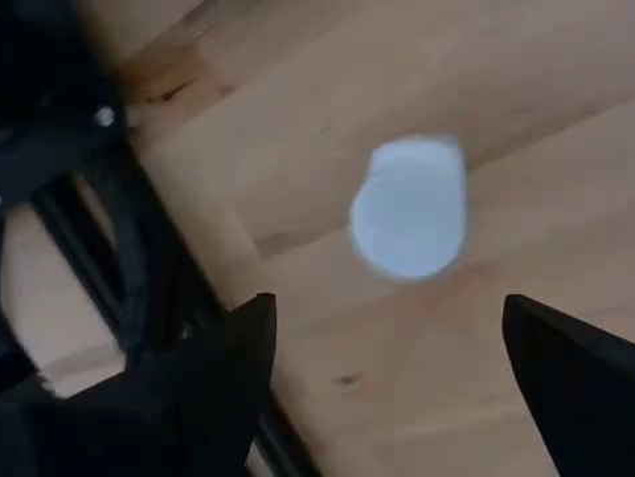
The scene depth at the white-capped bottle is 15 cm.
